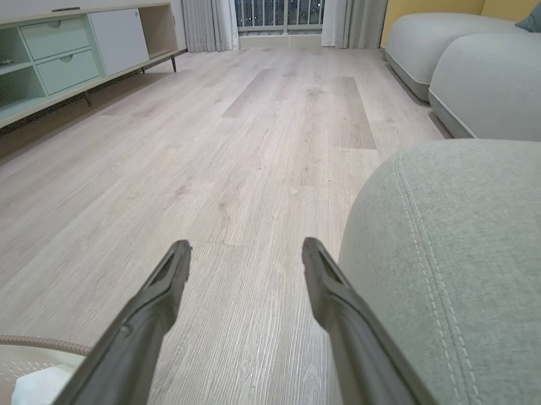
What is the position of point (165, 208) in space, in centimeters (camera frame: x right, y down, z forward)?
(-31.6, 1.9, 82.3)

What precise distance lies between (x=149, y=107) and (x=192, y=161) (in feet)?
2.646

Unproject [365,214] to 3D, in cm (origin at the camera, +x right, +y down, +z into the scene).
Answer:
(10.5, 1.4, 32.3)

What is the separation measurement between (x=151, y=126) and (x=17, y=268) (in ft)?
3.009

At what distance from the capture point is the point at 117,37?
1.566 meters

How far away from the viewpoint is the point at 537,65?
74.3cm

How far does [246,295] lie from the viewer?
0.584 meters

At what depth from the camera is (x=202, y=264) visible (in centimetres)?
64.8

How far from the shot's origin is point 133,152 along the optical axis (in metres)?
1.131

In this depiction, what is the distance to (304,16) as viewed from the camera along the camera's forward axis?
10.522ft

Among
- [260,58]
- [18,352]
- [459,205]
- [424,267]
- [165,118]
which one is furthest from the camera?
[260,58]

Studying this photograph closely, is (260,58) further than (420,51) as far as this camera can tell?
Yes

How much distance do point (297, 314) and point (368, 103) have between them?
1334 mm

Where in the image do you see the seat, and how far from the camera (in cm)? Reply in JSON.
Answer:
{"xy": [475, 253], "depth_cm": 19.7}

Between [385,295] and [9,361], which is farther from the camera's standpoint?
[9,361]

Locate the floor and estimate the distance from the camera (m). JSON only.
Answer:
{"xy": [278, 113], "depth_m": 1.475}

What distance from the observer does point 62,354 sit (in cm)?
33.2

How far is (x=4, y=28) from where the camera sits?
3.295 feet

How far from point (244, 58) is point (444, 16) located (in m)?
1.684
